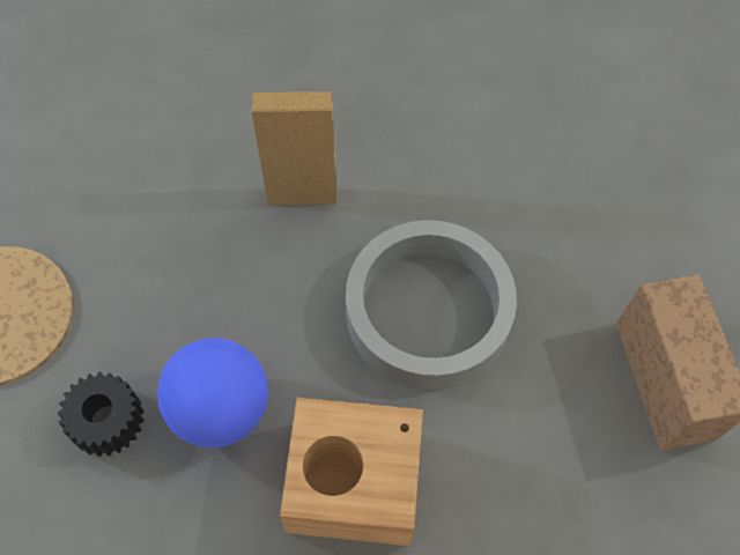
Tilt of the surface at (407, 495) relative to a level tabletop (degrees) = 0 deg
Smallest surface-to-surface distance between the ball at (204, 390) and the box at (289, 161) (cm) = 10.4 cm
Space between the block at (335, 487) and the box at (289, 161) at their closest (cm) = 13.8 cm
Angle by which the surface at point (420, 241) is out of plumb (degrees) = 1 deg
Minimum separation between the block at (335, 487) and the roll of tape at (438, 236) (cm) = 2.6 cm
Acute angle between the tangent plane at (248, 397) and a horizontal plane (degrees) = 53 deg
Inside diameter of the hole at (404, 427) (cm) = 0.5 cm
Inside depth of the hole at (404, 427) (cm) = 0.9 cm
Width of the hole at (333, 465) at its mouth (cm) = 3.0 cm
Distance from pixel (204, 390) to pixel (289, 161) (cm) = 14.4 cm
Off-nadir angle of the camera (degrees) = 26 deg
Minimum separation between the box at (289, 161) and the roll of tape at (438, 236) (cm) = 4.3 cm
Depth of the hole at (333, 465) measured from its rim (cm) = 3.7 cm
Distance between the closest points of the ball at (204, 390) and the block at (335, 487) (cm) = 1.7 cm
